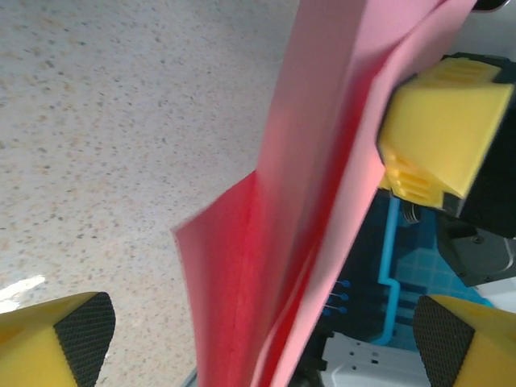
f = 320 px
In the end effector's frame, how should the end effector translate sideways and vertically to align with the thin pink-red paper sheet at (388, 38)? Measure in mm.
30 mm to the right and 72 mm up
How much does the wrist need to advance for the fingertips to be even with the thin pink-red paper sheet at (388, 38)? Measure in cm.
1.6 cm
